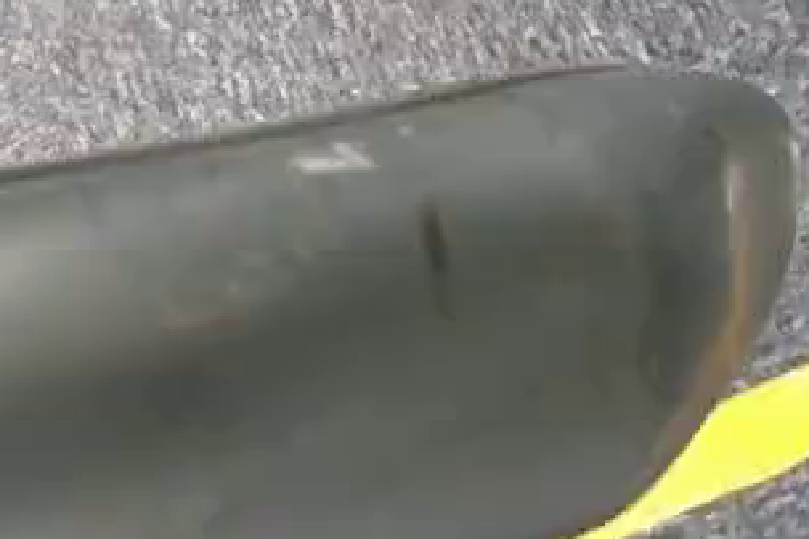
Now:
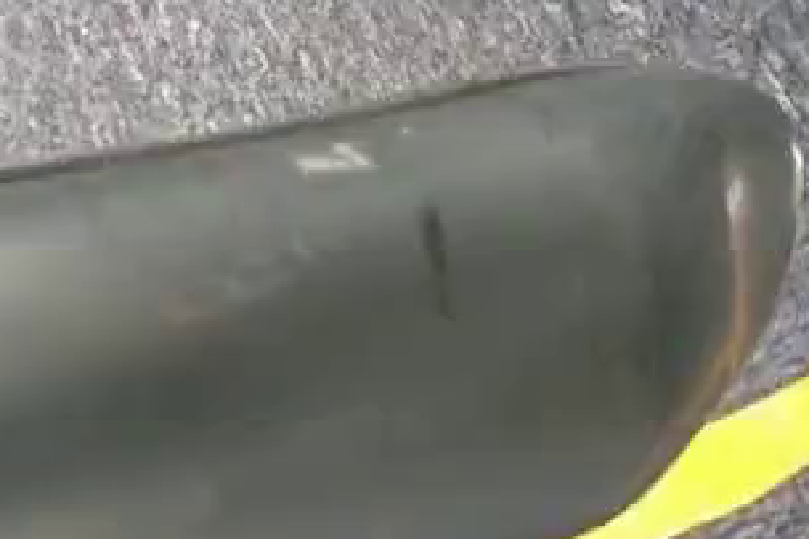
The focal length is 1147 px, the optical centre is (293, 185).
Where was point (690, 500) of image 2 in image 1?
[723, 467]
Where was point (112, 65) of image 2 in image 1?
[137, 13]
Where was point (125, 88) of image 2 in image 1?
[151, 38]
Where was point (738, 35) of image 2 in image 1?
out of view
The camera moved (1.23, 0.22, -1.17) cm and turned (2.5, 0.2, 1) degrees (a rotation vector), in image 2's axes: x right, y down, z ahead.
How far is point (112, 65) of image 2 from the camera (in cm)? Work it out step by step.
Same point in image 1: (137, 13)
Lens distortion: small
Without the rotation = (137, 13) rotated by (-2.5, -0.2, -1) degrees = (131, 67)
Shift in x = 131 - 112 = 19 px
Pixels from centre = 131 - 293 = -162 px
Depth = (focal length * move right - pixels from centre * move ahead) / shift = (1147 * 1.23 - (-162) * (-1.17)) / 19 = (1410.81 - 189.54) / 19 = 1221.27 / 19 = 64.3 cm
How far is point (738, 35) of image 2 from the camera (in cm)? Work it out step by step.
Same point in image 1: out of view, so can't triangulate
Depth: about 50.0 cm
